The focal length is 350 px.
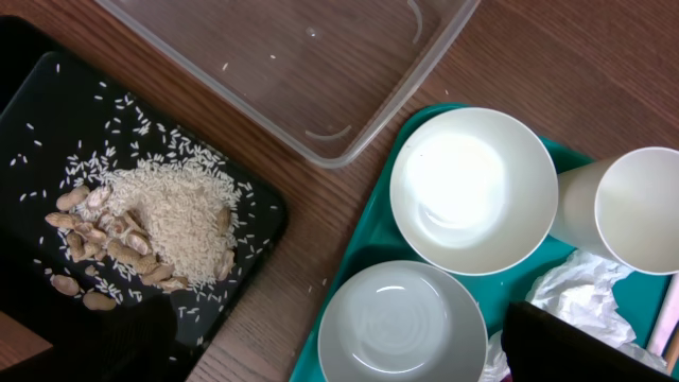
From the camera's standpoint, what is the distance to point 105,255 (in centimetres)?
28.5

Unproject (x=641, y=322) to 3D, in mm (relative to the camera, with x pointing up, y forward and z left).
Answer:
(-110, 289, -254)

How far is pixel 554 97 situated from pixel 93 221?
1.322ft

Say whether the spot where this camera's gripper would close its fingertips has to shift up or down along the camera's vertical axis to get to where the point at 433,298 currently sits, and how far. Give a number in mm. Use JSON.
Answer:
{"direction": "down", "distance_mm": 54}

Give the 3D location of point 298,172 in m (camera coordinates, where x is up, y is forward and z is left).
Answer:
(0.016, 0.293, 0.036)

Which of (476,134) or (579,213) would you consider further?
(476,134)

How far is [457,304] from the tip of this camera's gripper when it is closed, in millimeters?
197

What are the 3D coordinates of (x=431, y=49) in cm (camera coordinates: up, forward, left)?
(12.0, 29.0, -7.6)

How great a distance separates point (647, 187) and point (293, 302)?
0.27 meters

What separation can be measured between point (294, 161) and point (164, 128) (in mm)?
112

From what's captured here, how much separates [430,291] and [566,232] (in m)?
0.11

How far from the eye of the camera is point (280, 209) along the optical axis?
28.9 centimetres

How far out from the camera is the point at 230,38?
293mm

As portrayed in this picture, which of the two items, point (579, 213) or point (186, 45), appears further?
point (186, 45)

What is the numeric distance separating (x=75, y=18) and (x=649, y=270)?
1.536 ft

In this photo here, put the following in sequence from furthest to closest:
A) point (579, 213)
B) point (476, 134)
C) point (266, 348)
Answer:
point (266, 348)
point (476, 134)
point (579, 213)

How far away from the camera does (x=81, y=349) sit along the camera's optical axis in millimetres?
63

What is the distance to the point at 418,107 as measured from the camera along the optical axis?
0.962 feet

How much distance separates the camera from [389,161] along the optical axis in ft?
0.93

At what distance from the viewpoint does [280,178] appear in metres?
0.29

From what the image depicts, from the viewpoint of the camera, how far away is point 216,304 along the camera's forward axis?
0.945ft

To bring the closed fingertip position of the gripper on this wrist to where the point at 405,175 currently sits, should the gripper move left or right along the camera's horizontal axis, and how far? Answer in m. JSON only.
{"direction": "right", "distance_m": 0.052}

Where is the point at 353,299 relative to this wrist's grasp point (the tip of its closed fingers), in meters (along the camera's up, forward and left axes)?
(-0.054, 0.184, -0.012)

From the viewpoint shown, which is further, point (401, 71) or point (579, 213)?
point (401, 71)

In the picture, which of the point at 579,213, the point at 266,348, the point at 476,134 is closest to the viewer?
the point at 579,213

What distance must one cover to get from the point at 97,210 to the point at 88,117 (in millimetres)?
80

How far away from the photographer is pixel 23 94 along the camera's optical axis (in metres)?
0.29
